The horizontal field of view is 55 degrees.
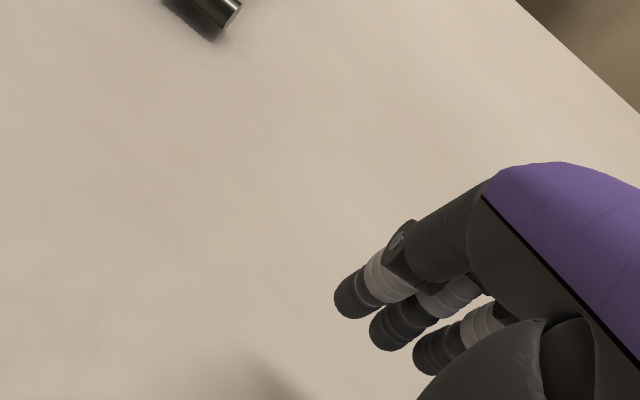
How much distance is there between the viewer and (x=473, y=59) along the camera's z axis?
0.51 metres

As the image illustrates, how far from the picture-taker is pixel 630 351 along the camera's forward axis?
0.220 feet

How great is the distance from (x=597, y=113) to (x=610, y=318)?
60.5 centimetres

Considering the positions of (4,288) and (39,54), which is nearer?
(4,288)

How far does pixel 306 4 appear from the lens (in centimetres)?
40.6

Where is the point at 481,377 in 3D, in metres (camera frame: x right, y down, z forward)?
(0.021, 0.024, 0.081)

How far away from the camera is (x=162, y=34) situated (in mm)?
309

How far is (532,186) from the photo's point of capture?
110 millimetres

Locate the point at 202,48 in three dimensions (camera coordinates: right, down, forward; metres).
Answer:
(-0.062, -0.079, 0.320)

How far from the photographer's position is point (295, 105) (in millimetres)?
339

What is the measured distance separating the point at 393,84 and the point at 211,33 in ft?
0.45

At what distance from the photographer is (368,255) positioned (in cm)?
30.6

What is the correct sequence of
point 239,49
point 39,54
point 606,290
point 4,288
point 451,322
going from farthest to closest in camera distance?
point 239,49 > point 451,322 > point 39,54 > point 4,288 > point 606,290

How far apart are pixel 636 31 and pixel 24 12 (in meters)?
1.73

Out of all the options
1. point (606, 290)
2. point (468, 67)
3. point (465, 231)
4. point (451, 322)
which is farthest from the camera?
point (468, 67)

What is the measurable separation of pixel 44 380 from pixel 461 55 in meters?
0.41

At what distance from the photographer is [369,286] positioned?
0.18 m

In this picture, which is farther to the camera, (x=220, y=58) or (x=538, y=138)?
(x=538, y=138)

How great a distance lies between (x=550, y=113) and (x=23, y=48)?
44.0 cm

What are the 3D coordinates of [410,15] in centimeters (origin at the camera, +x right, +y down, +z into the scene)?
(7.3, -14.8, 49.0)

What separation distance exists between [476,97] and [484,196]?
0.37m

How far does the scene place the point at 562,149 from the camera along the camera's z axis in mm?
516

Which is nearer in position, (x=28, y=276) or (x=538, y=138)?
(x=28, y=276)
